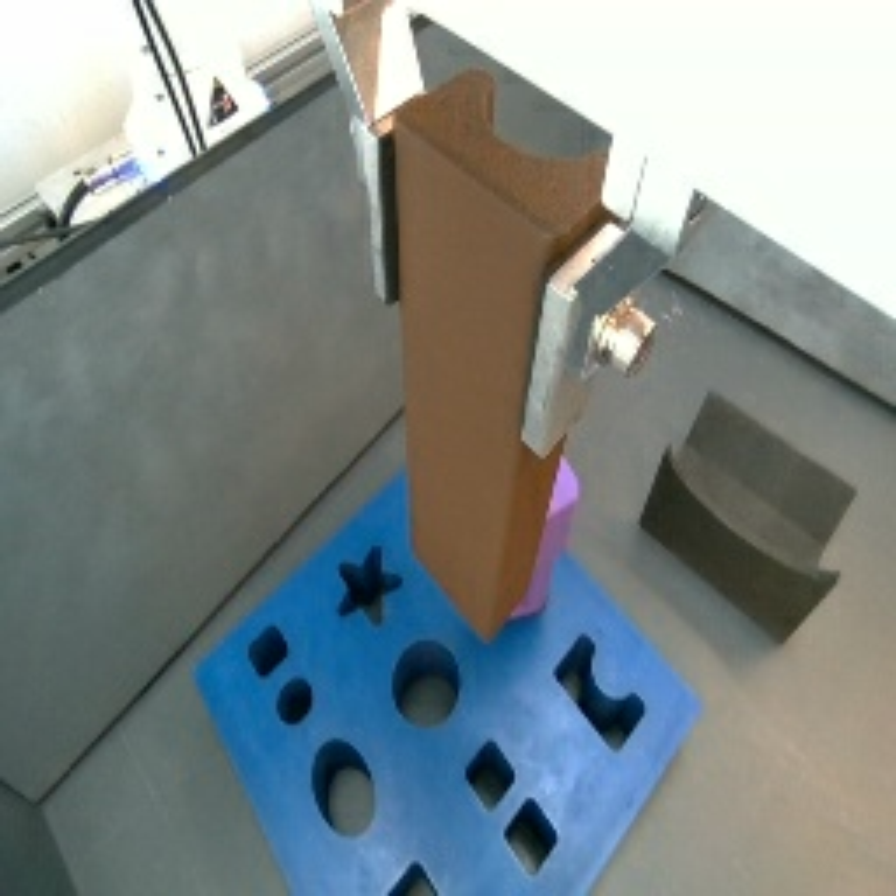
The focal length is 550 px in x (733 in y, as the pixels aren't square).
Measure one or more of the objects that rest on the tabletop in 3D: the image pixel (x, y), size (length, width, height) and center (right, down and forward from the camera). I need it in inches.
1. dark gray curved block: [743, 509], [4.7, 4.3, 2.6], [9.1, 1.2, 16.6] in

